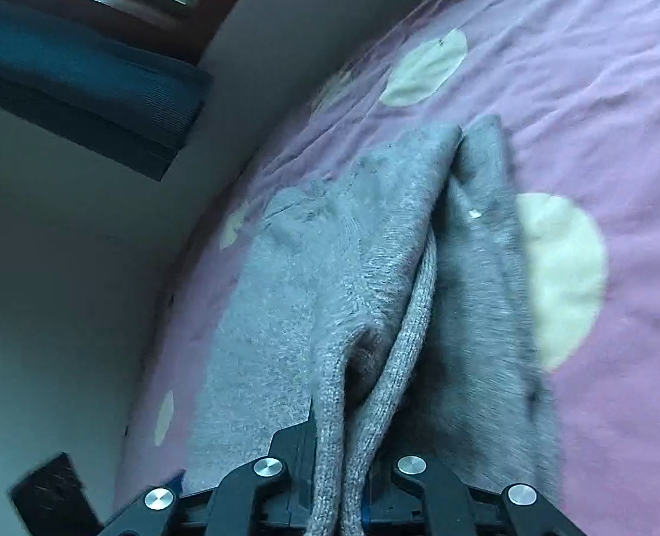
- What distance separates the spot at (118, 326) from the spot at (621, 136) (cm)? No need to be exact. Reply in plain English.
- ~126 centimeters
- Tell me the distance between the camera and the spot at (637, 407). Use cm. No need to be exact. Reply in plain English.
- 7 centimeters, roughly.
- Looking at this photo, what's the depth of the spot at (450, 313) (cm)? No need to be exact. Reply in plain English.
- That's 14 centimeters.
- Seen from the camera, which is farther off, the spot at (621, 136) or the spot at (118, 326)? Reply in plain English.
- The spot at (118, 326) sits farther back.
